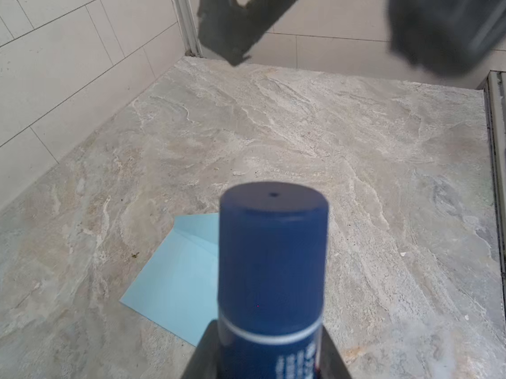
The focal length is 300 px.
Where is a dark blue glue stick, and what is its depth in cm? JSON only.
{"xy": [273, 217], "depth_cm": 5.9}
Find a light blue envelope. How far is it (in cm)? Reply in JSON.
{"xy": [172, 292], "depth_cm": 37.4}
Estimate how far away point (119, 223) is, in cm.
45.8
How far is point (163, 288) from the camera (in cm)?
37.9
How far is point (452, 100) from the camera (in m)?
0.57
